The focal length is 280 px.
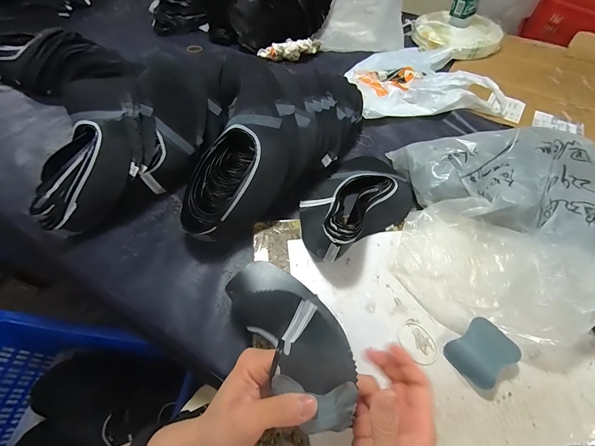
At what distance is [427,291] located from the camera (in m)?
0.40

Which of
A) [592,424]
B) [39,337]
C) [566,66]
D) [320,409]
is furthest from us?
[39,337]

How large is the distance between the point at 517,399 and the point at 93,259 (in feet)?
2.03

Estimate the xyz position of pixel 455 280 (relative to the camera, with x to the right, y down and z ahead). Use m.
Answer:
(0.225, 0.082, 0.398)

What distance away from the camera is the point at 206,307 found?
0.41m

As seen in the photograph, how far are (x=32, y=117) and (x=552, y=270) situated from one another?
101.7cm

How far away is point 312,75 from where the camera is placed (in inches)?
19.05

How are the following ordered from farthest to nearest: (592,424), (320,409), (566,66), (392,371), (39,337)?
(39,337) → (566,66) → (592,424) → (392,371) → (320,409)

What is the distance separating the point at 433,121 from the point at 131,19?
93.7cm

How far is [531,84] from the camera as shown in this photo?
27.89 inches

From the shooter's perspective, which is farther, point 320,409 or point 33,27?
point 33,27

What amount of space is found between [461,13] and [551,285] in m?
0.77

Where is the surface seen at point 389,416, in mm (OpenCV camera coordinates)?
(67, 141, 203)

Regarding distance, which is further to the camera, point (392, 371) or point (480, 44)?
point (480, 44)

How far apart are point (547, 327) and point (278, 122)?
430 mm

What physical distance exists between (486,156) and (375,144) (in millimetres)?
203

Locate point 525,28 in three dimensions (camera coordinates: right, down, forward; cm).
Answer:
(131.2, -112.1, 161.0)

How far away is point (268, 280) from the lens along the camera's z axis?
1.285ft

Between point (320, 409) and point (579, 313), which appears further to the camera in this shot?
point (579, 313)

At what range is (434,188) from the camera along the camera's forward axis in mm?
457

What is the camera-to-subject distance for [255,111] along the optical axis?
0.42 m

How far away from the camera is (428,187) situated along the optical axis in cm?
46.1

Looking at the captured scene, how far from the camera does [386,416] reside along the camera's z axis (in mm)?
204
